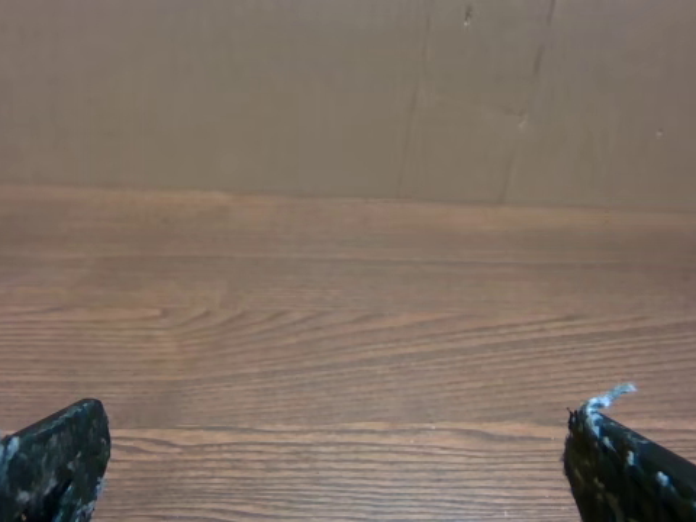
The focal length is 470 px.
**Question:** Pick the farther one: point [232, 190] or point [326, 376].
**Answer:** Point [232, 190].

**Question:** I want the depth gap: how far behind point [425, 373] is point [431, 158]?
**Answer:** ~264 mm.

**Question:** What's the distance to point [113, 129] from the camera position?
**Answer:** ~554 mm.

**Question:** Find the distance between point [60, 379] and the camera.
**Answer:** ~311 mm.

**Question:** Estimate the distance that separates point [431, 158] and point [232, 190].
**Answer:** ~261 mm.

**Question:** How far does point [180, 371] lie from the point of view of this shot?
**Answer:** ~327 mm.

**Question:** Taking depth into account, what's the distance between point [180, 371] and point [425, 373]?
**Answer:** ~176 mm.

